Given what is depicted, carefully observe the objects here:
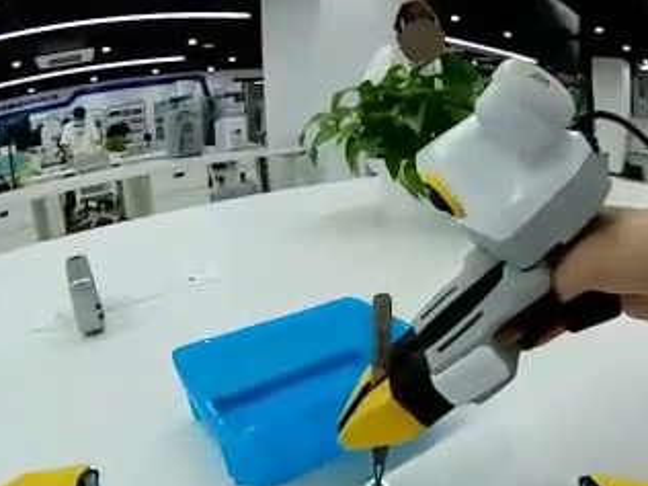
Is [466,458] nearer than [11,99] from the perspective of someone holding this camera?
Yes

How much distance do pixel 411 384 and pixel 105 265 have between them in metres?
0.664

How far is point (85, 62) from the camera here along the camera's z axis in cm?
461.5

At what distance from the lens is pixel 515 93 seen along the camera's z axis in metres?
0.150

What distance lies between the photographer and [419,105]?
698 millimetres

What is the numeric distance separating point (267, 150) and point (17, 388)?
293.3 centimetres

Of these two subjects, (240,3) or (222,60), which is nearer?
(240,3)

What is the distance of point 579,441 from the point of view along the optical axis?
237 millimetres

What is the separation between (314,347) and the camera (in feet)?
1.117

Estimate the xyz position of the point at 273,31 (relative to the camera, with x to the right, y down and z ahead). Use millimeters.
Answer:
(-438, -1789, 3340)

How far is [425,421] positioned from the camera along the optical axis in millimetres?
182

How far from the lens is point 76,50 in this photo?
4.519 metres

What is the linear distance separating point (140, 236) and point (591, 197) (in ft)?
2.877

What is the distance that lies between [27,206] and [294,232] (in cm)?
213.5

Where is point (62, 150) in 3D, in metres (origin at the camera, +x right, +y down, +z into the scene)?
(-3.307, -1.199, 4.671)

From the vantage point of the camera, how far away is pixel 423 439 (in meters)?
0.266

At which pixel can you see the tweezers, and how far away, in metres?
(380, 327), 0.204 metres

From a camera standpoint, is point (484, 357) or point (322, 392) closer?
point (484, 357)
